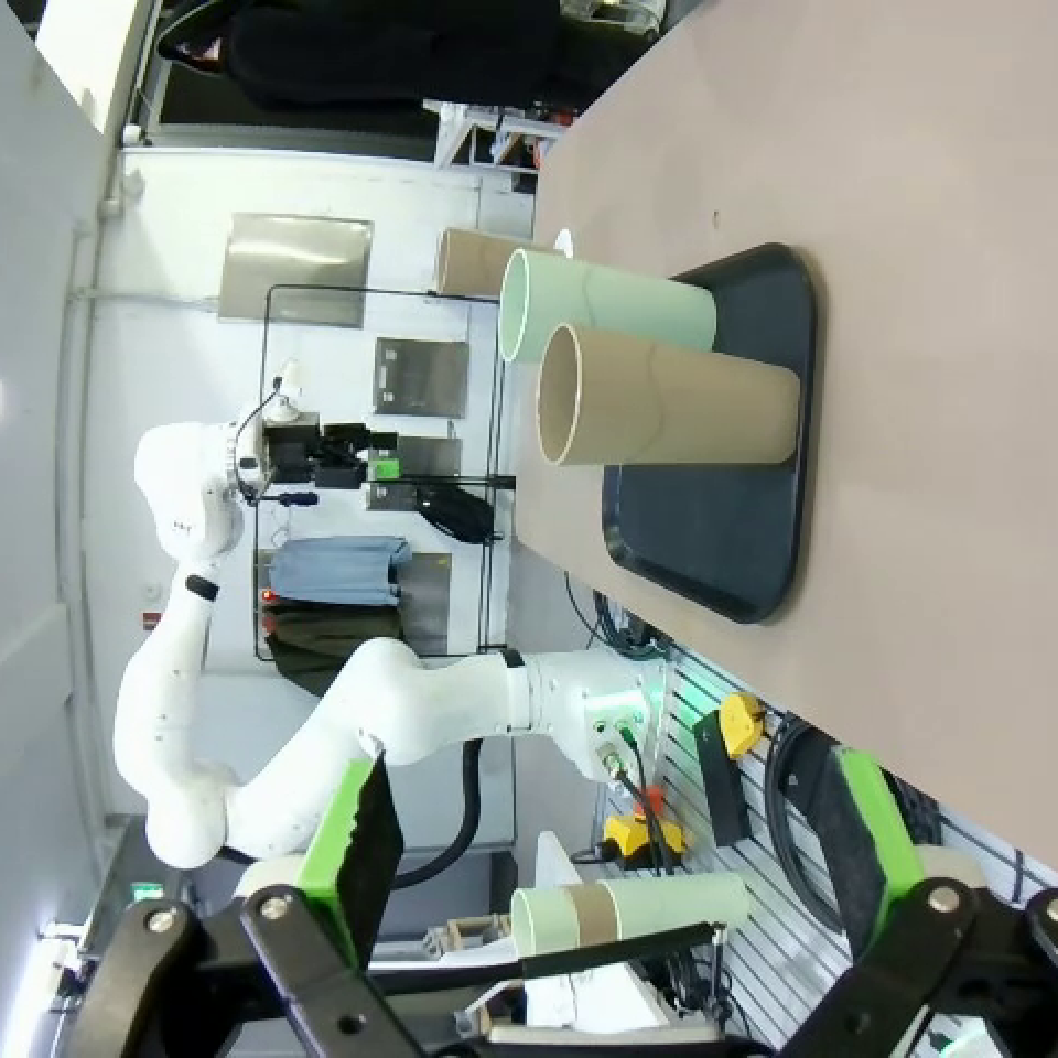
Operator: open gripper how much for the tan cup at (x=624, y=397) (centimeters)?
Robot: 7.2 centimetres.
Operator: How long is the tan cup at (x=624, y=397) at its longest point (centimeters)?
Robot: 16.7 centimetres.
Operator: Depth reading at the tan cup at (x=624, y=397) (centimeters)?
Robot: 44.0 centimetres.
